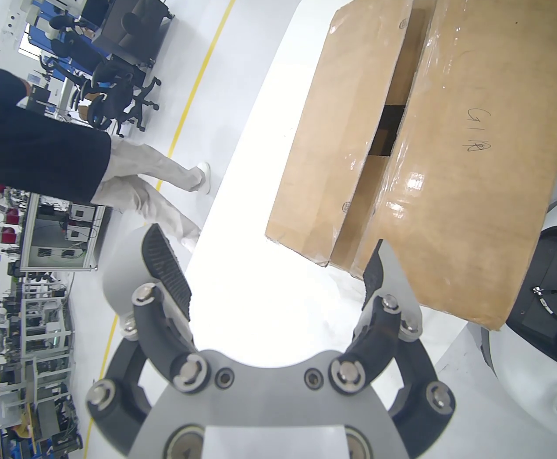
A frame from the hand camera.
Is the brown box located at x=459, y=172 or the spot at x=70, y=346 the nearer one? Looks like the brown box located at x=459, y=172.
